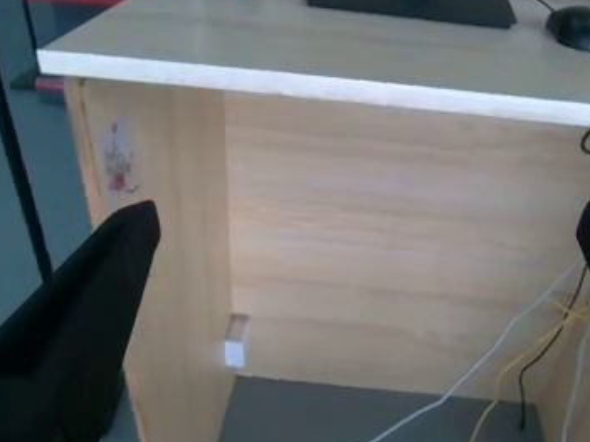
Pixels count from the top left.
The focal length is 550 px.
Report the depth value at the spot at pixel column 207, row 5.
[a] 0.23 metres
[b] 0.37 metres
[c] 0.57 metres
[c] 0.57 metres
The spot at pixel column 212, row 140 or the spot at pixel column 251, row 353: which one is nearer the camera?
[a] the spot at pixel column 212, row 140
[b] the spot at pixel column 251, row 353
[a] the spot at pixel column 212, row 140
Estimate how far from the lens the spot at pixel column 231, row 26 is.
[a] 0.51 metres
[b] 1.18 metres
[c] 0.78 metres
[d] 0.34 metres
[a] 0.51 metres
